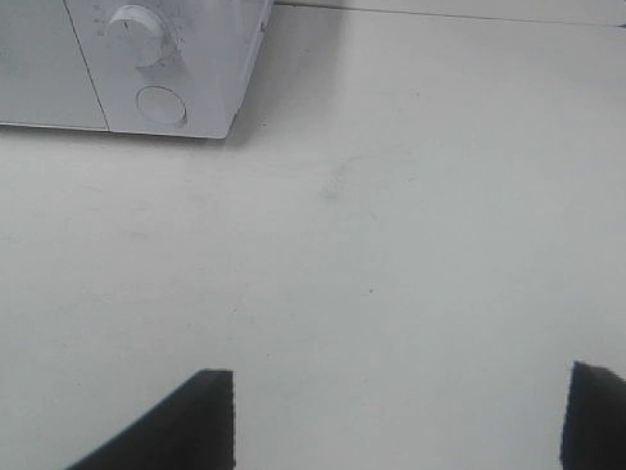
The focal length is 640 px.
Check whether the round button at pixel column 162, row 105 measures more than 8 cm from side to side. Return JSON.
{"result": false}

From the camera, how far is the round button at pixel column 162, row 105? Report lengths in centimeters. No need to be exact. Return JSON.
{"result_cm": 49}

